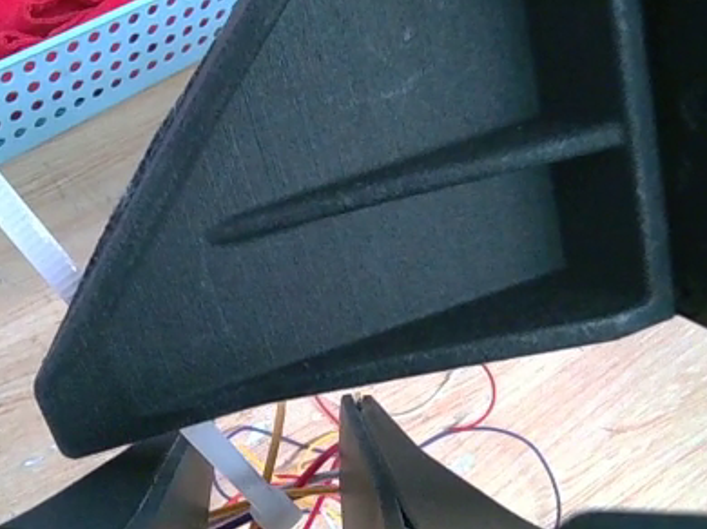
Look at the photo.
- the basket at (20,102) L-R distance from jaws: left 145 millimetres
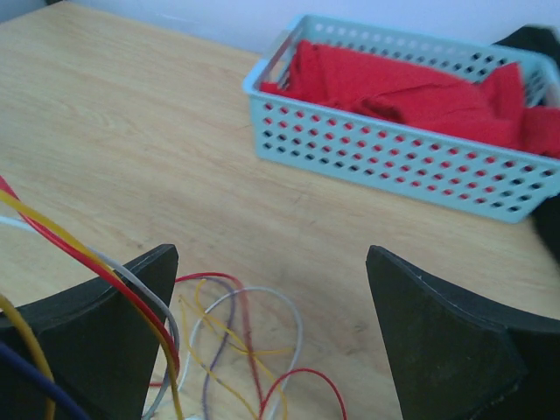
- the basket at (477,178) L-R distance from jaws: right 176 millimetres
